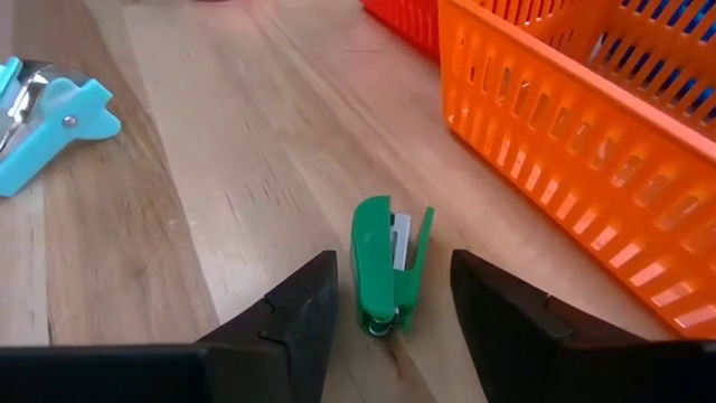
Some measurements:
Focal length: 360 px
1. Sweeping a ruler's edge bottom-to-top across the picture, which object does it meet first, the green stapler or the teal staple remover?
The green stapler
2. To tow the teal staple remover farther from the green stapler, which way should the robot drag it, left or right?
Left
3. If the gripper sweeps from the far left of the camera view to the far right, does it pass the teal staple remover after or before passing its current position?
Before
4. If you crop this photo from the bottom edge upward, is the green stapler the last of the two to be cut away, compared with the teal staple remover?
No
